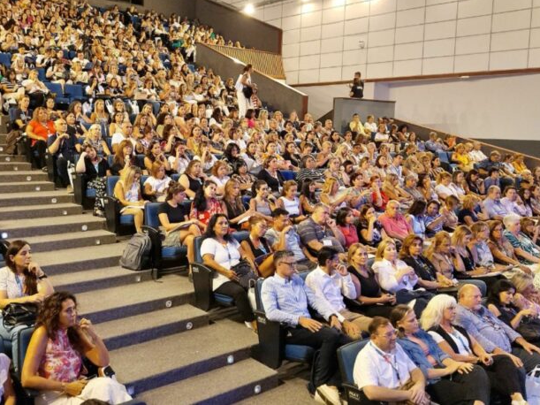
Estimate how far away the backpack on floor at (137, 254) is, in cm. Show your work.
Endpoints: (135, 233), (135, 271)
True size ≈ 32.2 cm
Apparent size = 271 - 233 = 38 px
Focal length ≈ 510 px
Distance = focal length × true size / apparent size = 510 × 32.2 / 38 = 432.2 cm
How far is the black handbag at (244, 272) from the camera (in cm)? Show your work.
Endpoints: (232, 267), (248, 287)
True size ≈ 20.3 cm
Apparent size = √((248 - 232)² + (287 - 267)²) = 26 px
Distance = focal length × true size / apparent size = 510 × 20.3 / 26 = 398.2 cm
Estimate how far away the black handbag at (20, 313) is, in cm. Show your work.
Endpoints: (1, 314), (38, 314)
True size ≈ 20.9 cm
Apparent size = 38 - 1 = 37 px
Distance = focal length × true size / apparent size = 510 × 20.9 / 37 = 288.1 cm
